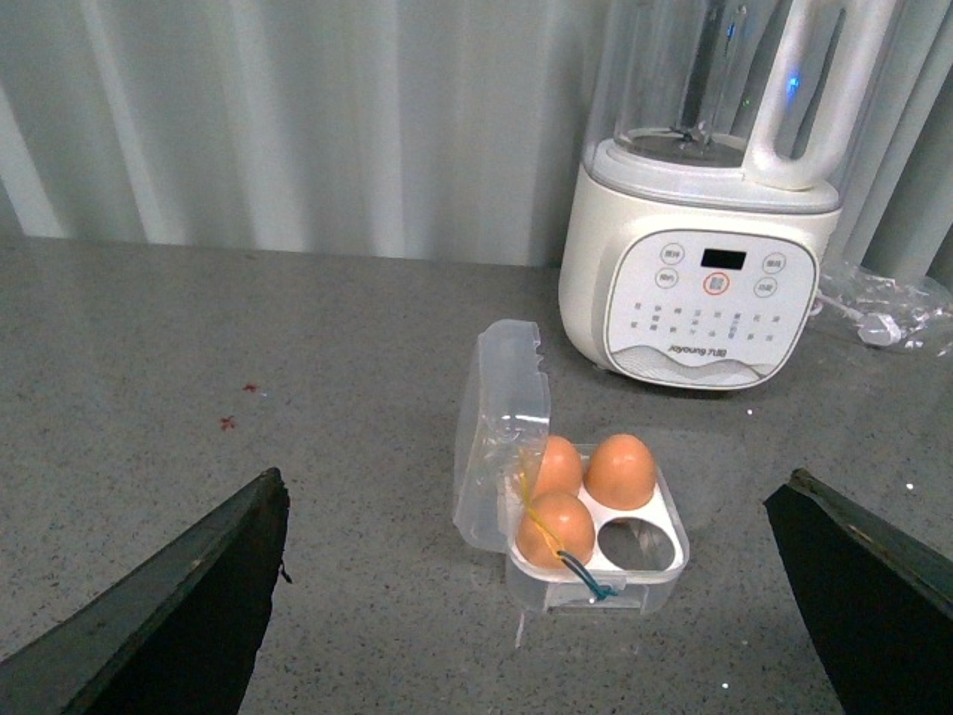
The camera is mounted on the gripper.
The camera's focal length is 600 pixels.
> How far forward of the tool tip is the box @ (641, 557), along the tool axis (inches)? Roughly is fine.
6
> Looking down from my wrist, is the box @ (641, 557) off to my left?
no
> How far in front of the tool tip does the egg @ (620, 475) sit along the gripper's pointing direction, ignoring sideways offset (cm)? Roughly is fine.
19
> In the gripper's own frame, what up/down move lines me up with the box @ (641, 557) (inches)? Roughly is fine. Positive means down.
7
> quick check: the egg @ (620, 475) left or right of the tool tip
right
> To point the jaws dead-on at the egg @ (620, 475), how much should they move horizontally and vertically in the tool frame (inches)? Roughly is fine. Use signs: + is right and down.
[3, 6]
